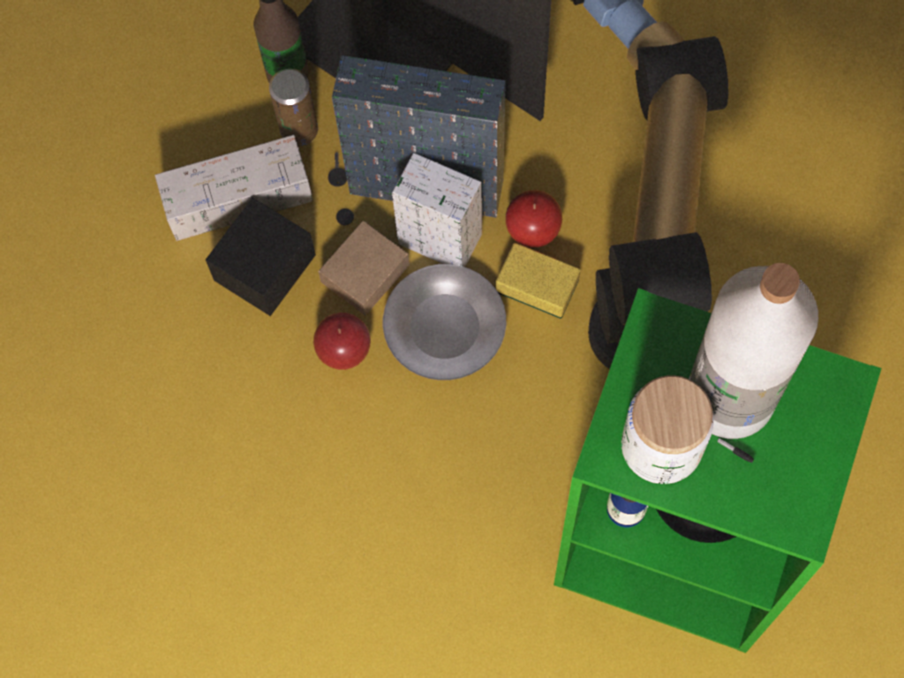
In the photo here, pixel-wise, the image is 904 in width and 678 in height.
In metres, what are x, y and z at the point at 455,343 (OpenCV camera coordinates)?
(0.004, 0.006, 2.275)

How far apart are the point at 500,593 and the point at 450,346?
0.335 meters

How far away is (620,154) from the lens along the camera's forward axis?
7.762 ft

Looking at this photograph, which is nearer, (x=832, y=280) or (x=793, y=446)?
(x=793, y=446)

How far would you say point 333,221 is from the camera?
2.342 m

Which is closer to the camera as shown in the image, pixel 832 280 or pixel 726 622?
pixel 726 622

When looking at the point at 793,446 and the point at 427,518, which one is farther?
the point at 427,518

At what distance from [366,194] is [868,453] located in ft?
2.456

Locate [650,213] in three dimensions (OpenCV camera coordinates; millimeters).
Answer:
(233, -148, 2019)

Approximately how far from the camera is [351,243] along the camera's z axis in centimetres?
228.5

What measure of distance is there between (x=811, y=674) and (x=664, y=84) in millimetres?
756

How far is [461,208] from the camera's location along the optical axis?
2.158 meters

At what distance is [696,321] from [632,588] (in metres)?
0.546

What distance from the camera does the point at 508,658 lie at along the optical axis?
84.23 inches

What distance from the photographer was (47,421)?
2.255 m

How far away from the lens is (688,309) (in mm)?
1724

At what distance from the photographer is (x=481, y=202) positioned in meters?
2.299
